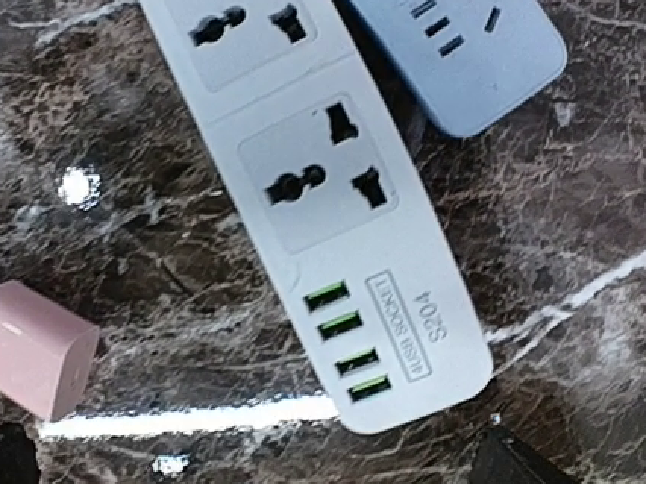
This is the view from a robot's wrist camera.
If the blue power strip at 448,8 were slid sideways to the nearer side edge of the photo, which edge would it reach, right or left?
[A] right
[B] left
A
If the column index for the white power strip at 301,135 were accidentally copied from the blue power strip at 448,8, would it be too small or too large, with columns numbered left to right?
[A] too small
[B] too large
B
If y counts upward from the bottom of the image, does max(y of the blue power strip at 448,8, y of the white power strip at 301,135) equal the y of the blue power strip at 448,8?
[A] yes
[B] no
A
